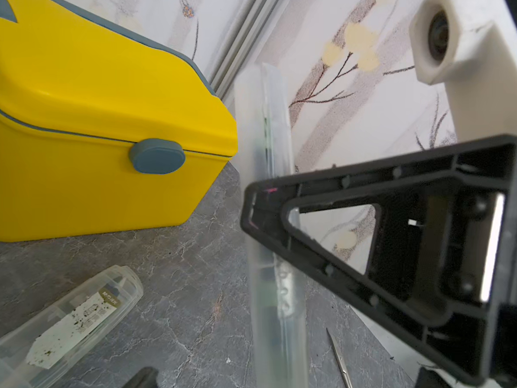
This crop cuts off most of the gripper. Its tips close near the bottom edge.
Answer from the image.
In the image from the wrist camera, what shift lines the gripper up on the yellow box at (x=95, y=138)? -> left 5.6 inches, up 1.5 inches
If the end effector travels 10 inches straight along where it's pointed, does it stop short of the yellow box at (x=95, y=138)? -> no
